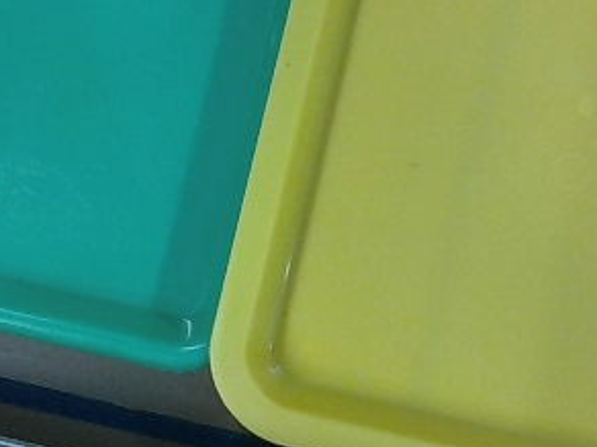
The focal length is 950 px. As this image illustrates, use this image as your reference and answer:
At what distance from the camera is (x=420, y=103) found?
15.89 inches

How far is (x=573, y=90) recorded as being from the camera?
0.41 metres

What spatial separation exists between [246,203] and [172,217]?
0.04 metres

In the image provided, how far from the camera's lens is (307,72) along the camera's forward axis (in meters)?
0.38

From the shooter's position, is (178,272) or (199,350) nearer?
(199,350)

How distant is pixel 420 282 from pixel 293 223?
0.193 ft

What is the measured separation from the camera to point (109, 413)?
0.39m

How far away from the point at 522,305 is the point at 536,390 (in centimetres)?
3.6

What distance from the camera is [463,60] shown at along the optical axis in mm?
406

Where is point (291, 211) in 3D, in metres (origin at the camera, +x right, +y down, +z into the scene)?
(-0.003, -0.005, 0.384)

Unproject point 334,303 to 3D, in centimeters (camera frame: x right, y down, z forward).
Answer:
(1.5, 3.3, 39.5)

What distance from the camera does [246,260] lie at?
1.211ft

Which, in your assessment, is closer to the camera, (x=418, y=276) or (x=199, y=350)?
(x=199, y=350)

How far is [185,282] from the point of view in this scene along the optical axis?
39.4 centimetres

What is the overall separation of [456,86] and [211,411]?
171 mm

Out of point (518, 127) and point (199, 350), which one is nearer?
point (199, 350)

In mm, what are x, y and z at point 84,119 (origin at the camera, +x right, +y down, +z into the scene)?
(-90, -44, 399)

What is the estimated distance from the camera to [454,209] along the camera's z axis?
1.313 feet

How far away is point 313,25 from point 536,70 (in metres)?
0.10

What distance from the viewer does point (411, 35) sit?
0.41m

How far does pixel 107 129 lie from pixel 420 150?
0.432ft
